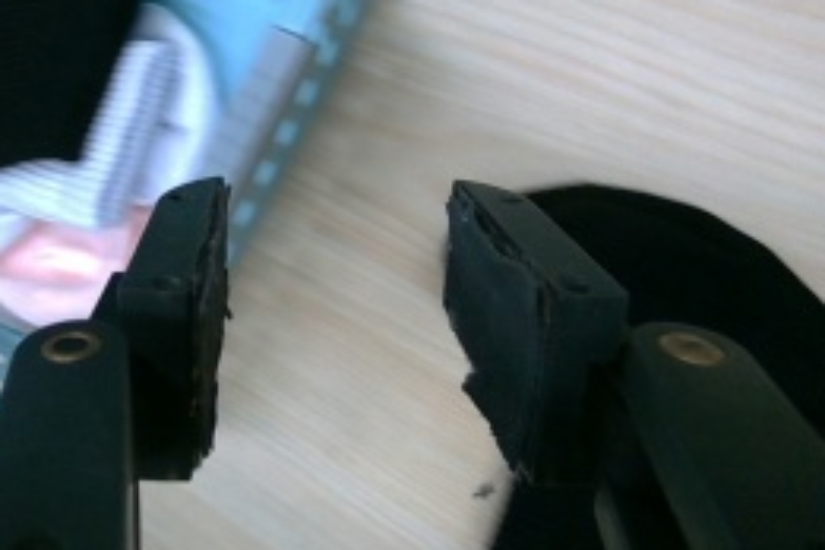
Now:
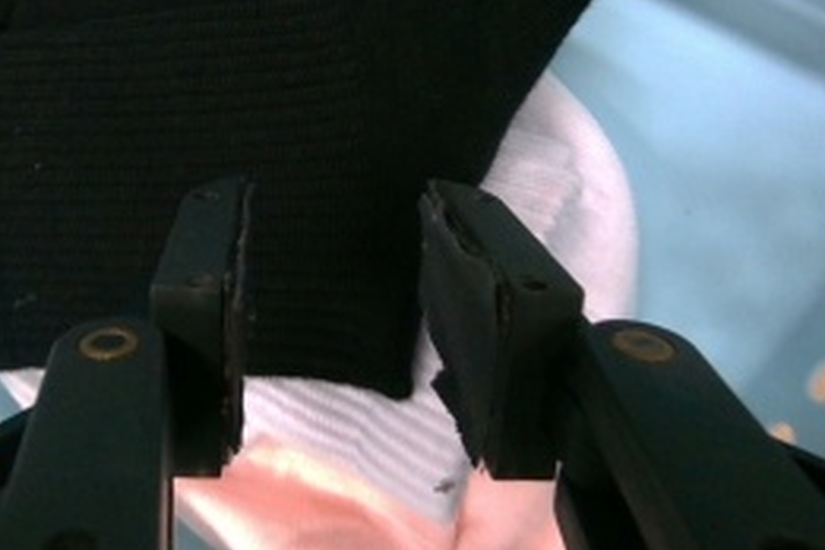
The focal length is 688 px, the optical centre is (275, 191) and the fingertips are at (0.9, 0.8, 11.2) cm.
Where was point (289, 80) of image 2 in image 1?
[30, 23]
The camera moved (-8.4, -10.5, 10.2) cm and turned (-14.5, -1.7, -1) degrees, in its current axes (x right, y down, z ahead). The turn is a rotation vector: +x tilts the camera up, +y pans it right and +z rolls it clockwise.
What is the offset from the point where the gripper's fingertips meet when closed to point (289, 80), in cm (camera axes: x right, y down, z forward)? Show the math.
Match in image 1: (30, 23)
Lens distortion: small
Without the rotation = (30, 23) rotated by (14.5, 1.7, 1) degrees = (34, -180)
Disparity in y = -180 - 80 = -260 px
Pixels from centre = -180 - 191 = -371 px
Depth = (focal length · move down - pixels from centre · move ahead) / disparity = (688 · (-10.5) - (-371) · 10.2) / (-260) = (-7224 - (-3784.2)) / (-260) = -3439.8 / (-260) = 13.2 cm
Right of the camera = (x - centre x) · depth / focal length = (289 - 275) · 13.2 / 688 = 0.3 cm
Down from the camera = (y - centre y) · depth / focal length = (80 - 191) · 13.2 / 688 = -2.1 cm
Offset = (right, down, depth) - fingertips = (0.3, -2.1, 13.2) - (0.9, 0.8, 11.2) = (-0.6, -2.9, 2.0) cm
Between the fingers? no
